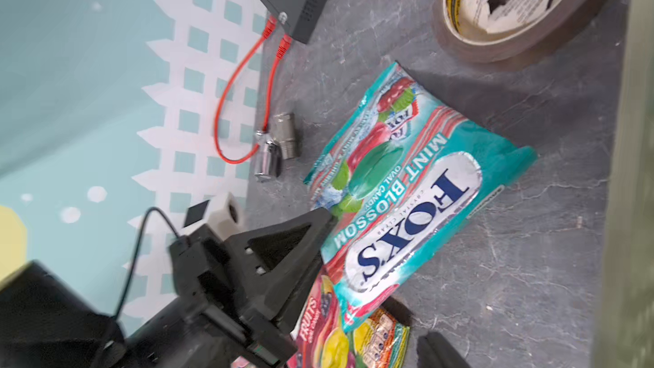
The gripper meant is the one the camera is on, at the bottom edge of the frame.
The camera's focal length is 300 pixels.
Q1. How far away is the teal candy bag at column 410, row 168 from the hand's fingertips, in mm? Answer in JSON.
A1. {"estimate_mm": 132}

